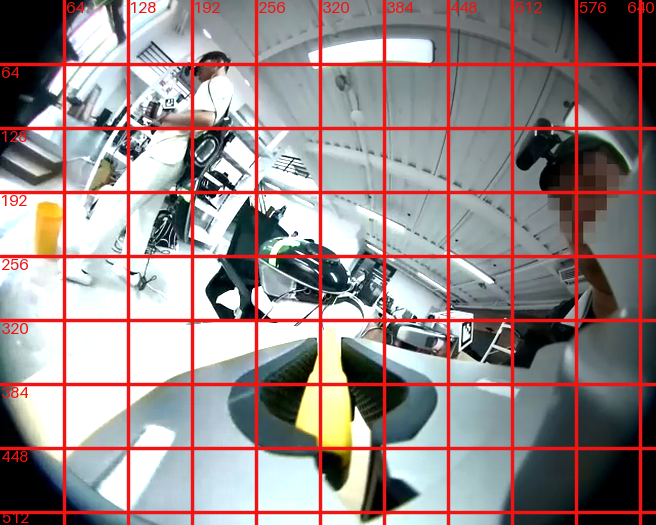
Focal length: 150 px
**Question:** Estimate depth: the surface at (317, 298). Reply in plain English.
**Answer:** From the viewpoint of this photo, the surface at (317, 298) is 0.56 m away.

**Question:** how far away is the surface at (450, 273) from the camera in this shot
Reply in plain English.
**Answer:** In camera coordinates, the surface at (450, 273) has a depth of 4.02 m.

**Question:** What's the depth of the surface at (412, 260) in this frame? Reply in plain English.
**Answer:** The distance between the camera and the surface at (412, 260) comes out to 5.14 m.

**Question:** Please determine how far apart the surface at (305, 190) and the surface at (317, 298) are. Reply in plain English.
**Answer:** Going straight from the surface at (305, 190) to the surface at (317, 298) covers 5.16 m.

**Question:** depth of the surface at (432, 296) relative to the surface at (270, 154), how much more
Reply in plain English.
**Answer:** The depth gap between the surface at (270, 154) and the farther surface at (432, 296) is 3.15 m.

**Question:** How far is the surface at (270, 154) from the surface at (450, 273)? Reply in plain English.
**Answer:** distance from the surface at (270, 154) to the surface at (450, 273) is roughly 5.45 m

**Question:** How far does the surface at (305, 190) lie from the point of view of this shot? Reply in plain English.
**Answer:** The surface at (305, 190) has a depth from the camera of 5.00 m.

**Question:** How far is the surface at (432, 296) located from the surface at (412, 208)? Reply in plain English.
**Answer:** The surface at (432, 296) and the surface at (412, 208) sit about 4.11 m from each other.

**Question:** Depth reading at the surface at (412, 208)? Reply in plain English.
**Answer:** The camera is separated from the surface at (412, 208) by 2.84 m.

